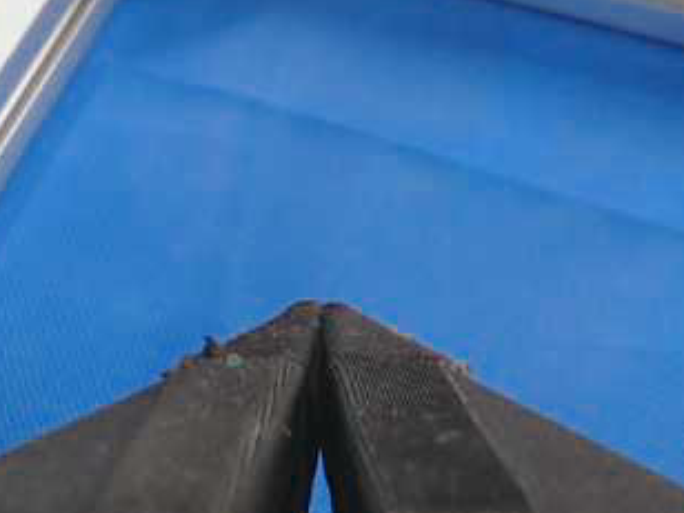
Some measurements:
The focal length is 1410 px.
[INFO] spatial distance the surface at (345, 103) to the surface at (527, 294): 2.5 inches
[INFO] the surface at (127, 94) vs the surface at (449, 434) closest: The surface at (449, 434)
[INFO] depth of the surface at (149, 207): 11.2 inches
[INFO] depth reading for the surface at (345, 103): 12.1 inches
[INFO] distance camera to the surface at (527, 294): 10.8 inches
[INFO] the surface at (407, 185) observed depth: 11.5 inches
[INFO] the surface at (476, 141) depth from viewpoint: 11.9 inches
